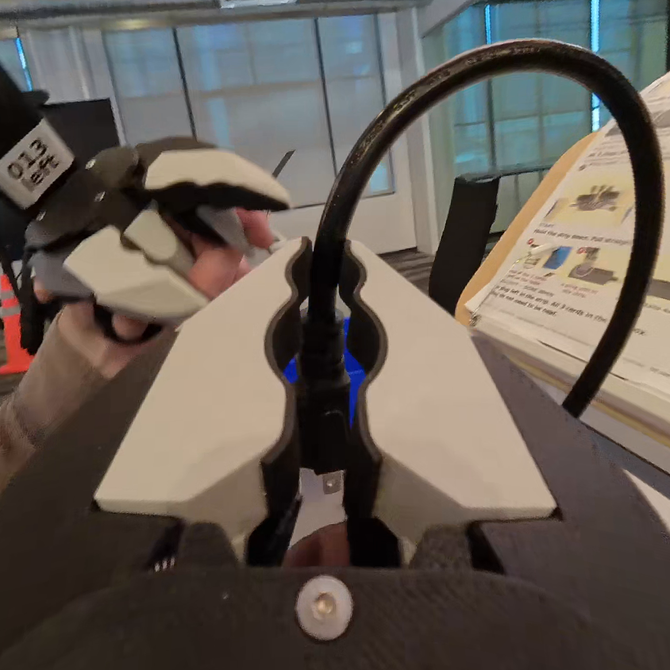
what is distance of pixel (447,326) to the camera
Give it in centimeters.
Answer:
9.8 centimeters
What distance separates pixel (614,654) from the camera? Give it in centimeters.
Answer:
5.1 centimeters
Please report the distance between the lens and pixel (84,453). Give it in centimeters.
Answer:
7.1 centimeters
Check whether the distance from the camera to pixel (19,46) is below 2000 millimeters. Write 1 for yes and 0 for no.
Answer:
0
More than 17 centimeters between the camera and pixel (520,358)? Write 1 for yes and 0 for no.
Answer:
1
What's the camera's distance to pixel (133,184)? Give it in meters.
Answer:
0.228 meters
